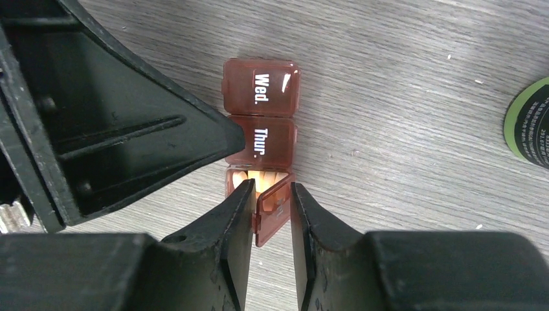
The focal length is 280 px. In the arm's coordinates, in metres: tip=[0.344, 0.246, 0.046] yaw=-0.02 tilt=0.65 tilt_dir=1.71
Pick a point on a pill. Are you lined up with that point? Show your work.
Pill: at (239, 175)
Going straight down, the gripper lands at: (270, 188)
Error right in the picture: about -0.019 m
Error up in the picture: about 0.004 m
Picture right, in the arm's axes = (cos(yaw), sin(yaw)) = (cos(-0.02), sin(-0.02)) = (1.000, -0.020)
Picture up, in the arm's axes = (-sin(yaw), cos(yaw)) = (0.020, 1.000)
Move = error right * picture right + error up * picture up = -0.019 * (1.000, -0.020) + 0.004 * (0.020, 1.000) = (-0.019, 0.004) m
Target = tip + move = (0.344, 0.246) + (-0.019, 0.004) = (0.325, 0.250) m
Distance to move = sqrt((-0.019)^2 + 0.004^2) = 0.019 m
Lined up (within 0.02 m)? 0.019 < 0.02, so yes
